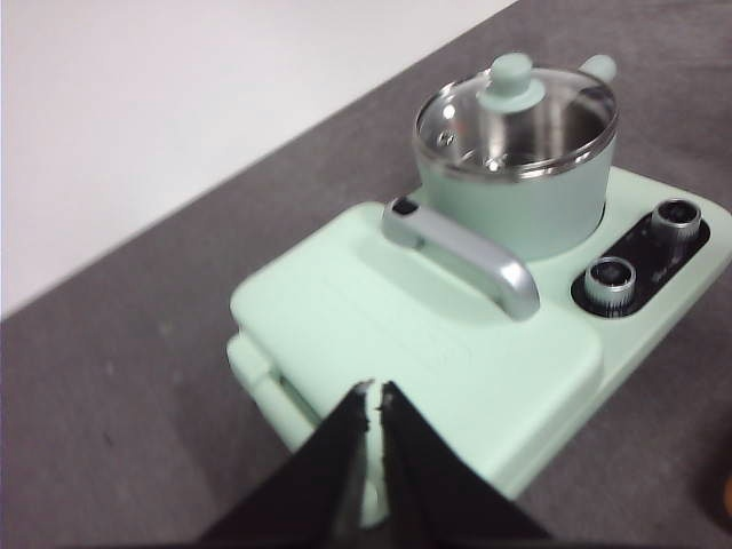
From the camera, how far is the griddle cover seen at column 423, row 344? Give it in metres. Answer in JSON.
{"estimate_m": 0.349}
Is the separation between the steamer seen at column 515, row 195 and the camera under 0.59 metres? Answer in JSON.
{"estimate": true}
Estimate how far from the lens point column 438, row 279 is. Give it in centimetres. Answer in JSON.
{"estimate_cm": 38.8}
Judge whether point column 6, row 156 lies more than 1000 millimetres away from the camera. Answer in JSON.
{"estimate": false}
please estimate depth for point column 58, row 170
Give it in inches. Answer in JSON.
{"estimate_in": 23.7}
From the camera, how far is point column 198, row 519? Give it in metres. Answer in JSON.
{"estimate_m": 0.391}
